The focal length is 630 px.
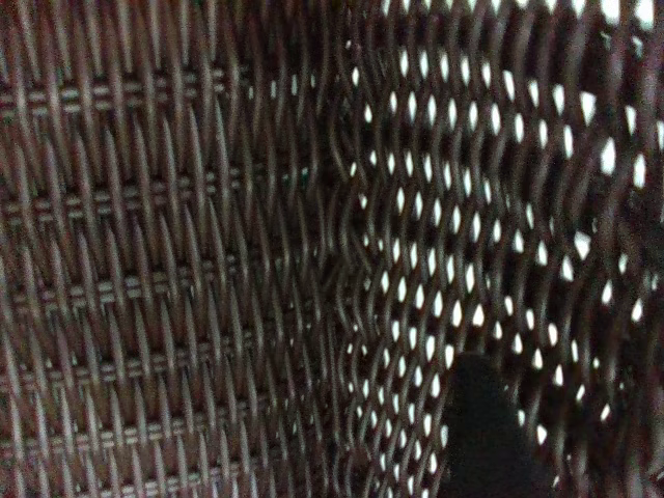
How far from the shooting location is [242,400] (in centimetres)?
23.3

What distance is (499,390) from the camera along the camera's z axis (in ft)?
0.364

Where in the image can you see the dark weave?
(209,260)

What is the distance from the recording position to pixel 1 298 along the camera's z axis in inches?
7.83

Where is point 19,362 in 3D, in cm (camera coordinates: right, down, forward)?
(-10.3, 3.4, 20.7)

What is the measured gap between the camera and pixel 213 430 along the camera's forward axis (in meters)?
0.233

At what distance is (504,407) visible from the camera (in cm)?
10.5

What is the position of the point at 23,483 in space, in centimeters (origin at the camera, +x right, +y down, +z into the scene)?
(-10.8, 7.8, 22.0)

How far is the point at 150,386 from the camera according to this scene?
0.727 feet

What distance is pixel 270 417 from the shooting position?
238mm

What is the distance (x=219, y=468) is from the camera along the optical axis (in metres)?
0.239
